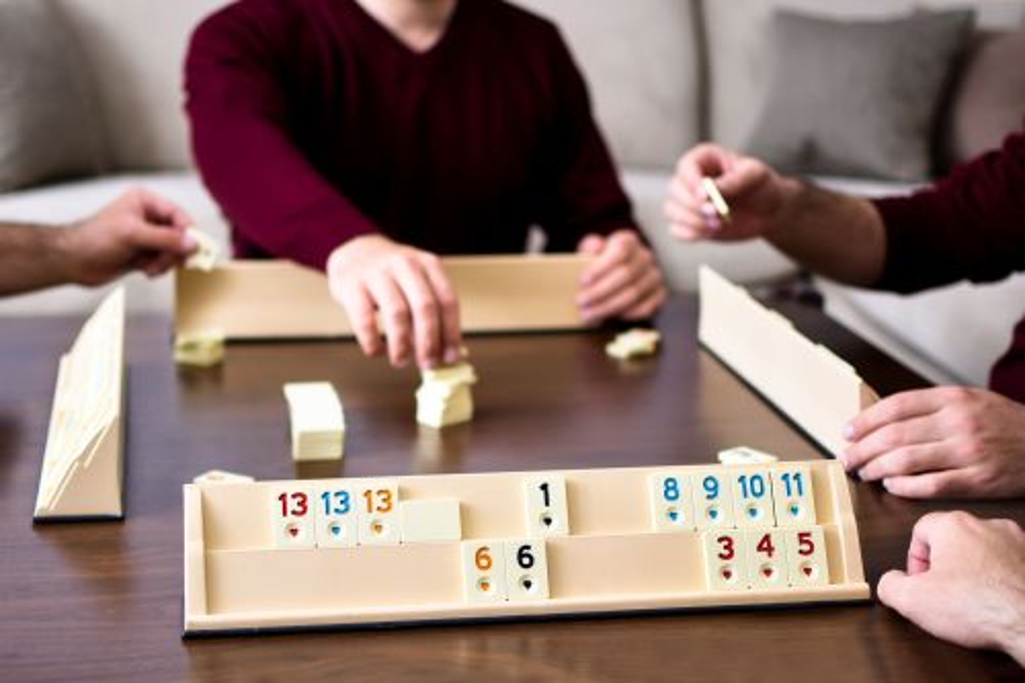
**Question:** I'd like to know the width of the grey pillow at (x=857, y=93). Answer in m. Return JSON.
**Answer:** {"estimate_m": 0.45}

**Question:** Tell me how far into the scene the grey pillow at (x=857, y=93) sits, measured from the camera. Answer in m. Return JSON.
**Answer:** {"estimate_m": 4.09}

